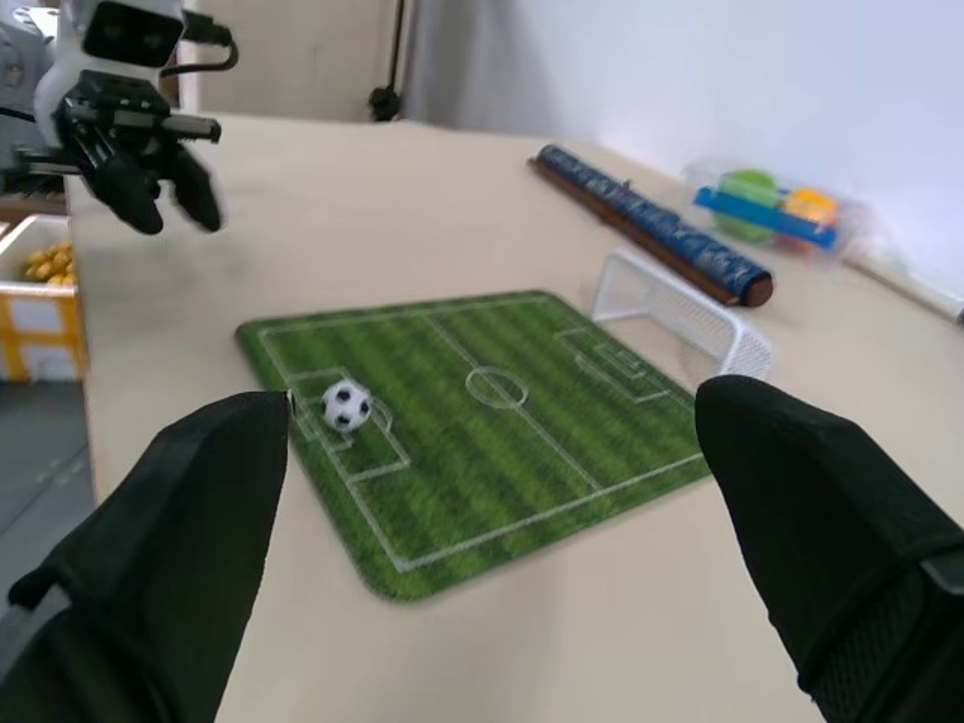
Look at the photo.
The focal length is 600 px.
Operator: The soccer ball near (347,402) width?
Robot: 2.3 centimetres
